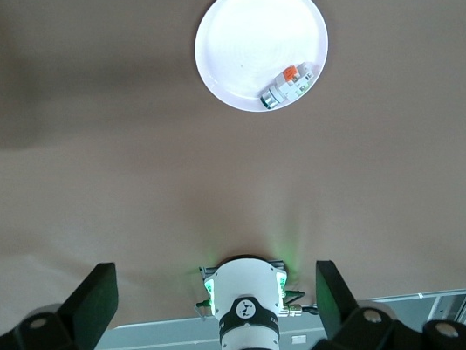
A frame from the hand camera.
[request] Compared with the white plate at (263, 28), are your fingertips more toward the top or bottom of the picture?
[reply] bottom
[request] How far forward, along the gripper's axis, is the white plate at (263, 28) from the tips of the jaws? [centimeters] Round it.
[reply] 32
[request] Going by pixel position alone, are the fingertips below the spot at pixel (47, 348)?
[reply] no
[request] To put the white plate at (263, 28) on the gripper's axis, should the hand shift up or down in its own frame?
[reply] up
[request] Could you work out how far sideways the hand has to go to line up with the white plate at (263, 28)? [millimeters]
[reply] 48 right
